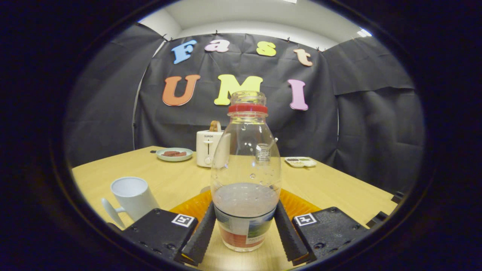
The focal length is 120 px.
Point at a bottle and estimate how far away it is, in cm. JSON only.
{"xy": [246, 161], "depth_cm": 8.6}
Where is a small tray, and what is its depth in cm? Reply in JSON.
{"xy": [298, 162], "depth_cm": 56.3}
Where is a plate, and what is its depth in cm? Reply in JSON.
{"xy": [168, 158], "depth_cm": 44.4}
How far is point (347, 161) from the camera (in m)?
0.765
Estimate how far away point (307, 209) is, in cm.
8.0
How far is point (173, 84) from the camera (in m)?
0.774
